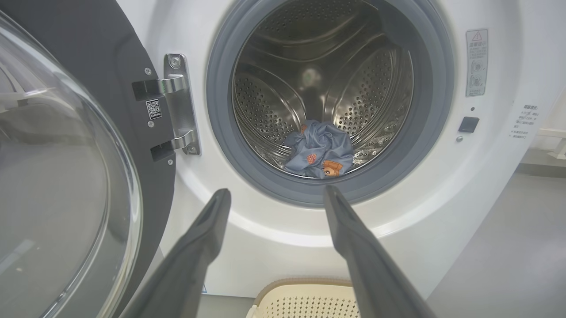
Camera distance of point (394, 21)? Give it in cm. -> 27.3
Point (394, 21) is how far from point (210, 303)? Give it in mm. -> 655
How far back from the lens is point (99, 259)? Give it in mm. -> 195
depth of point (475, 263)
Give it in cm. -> 65.8
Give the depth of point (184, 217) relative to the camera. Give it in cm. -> 38.6
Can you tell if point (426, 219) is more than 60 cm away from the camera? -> No
